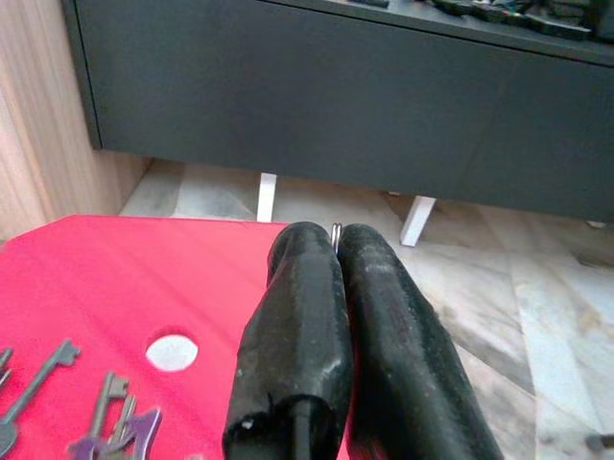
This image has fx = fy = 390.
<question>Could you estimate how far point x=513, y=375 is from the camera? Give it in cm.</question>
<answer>Around 79.5 centimetres.</answer>
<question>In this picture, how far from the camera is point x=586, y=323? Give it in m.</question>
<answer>Around 0.935 metres.</answer>
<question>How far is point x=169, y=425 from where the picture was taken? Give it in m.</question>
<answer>Around 0.200 metres.</answer>
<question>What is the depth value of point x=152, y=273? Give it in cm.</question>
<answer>Around 27.8 centimetres.</answer>
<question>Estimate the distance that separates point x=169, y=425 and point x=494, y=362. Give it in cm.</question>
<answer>Around 78.7 centimetres.</answer>
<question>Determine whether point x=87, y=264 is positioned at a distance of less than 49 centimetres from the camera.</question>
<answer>Yes.</answer>
